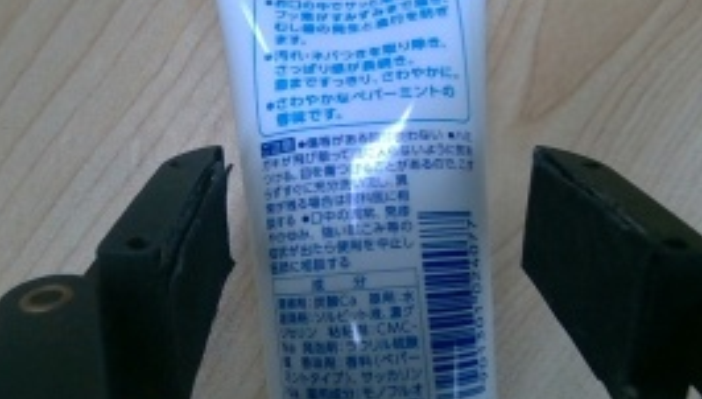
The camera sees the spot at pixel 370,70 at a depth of 107 millimeters.
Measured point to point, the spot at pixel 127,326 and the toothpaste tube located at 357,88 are 59 millimeters apart.
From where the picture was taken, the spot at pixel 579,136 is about 130 millimeters away.
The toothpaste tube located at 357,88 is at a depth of 106 millimeters.
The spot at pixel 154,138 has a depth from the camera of 128 millimeters.
